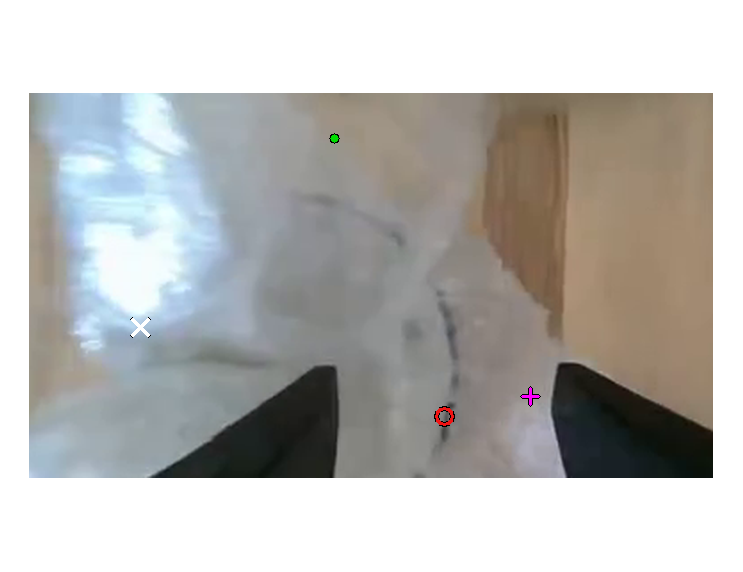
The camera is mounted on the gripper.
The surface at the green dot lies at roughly 25.6 cm from the camera.
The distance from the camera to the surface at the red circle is 23.0 cm.
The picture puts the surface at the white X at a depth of 25.8 cm.
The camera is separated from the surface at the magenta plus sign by 22.5 cm.
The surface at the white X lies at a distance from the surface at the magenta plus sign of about 16.9 cm.
